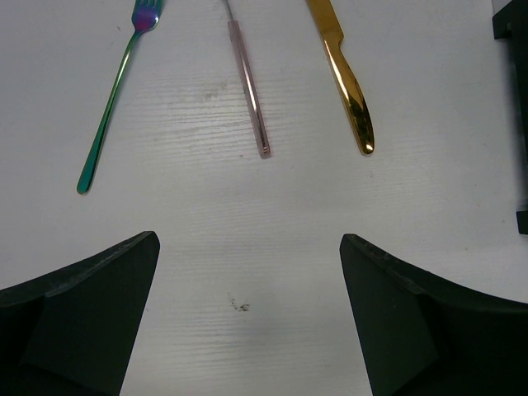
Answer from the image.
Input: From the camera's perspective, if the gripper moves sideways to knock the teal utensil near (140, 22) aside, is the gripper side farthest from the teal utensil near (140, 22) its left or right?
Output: right
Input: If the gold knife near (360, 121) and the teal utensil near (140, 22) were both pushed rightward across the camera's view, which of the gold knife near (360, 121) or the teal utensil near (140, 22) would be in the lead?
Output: the gold knife
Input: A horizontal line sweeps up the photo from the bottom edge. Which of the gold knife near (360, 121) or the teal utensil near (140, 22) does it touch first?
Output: the gold knife
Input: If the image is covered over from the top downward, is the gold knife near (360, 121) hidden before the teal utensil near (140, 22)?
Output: no
